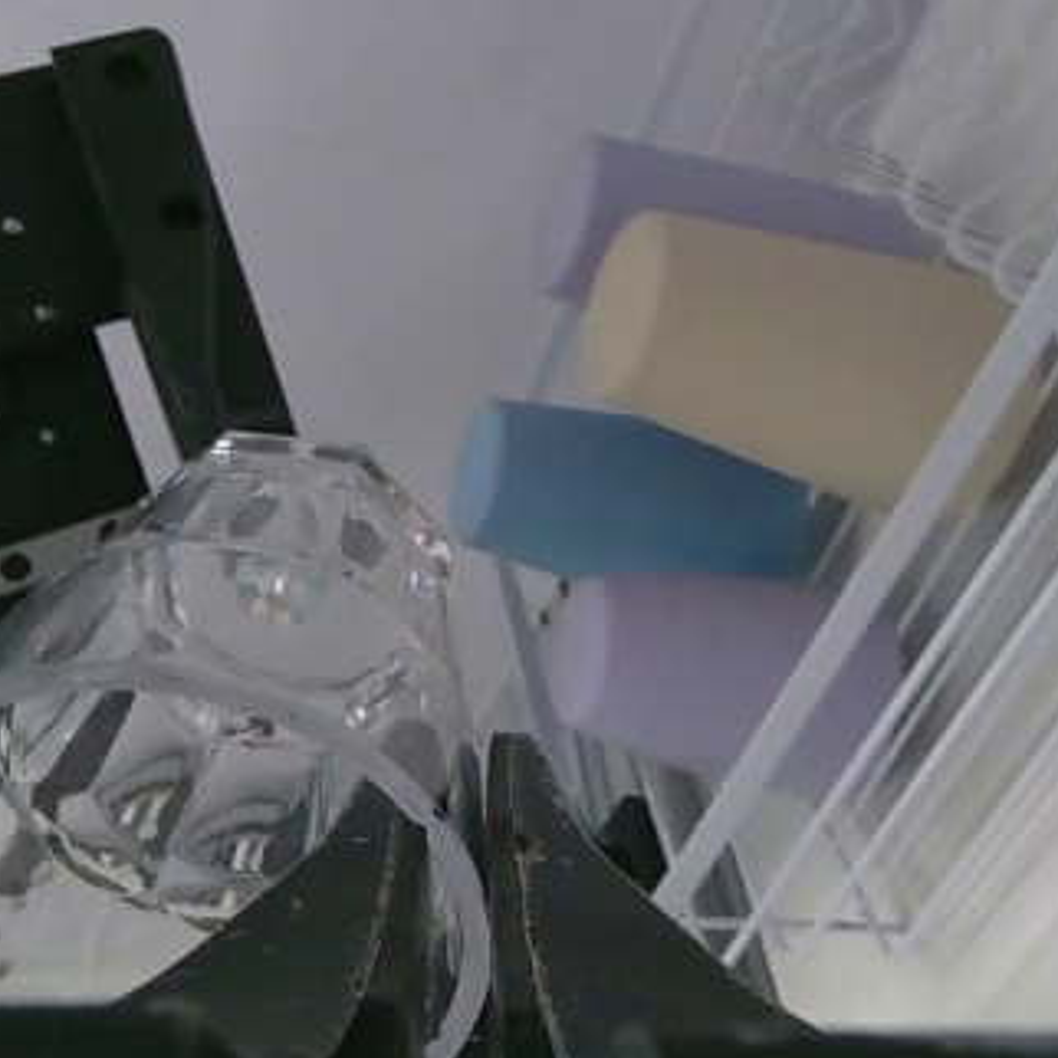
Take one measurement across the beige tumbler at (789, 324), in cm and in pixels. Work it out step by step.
Physical size: about 6.9 cm
Endpoints: (740, 452), (821, 244)
Size in pixels = sqrt((821 - 740)^2 + (452 - 244)^2) = 223 px
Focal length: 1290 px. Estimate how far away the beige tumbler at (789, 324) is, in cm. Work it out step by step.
Distance from the camera = focal length * physical size / size in pixels = 1290 * 6.9 / 223 = 39.9 cm
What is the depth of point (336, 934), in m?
0.088
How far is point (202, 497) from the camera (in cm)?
15.9
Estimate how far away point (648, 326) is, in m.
0.381
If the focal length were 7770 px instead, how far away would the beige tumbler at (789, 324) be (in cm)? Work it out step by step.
Distance from the camera = focal length * physical size / size in pixels = 7770 * 6.9 / 223 = 240.4 cm
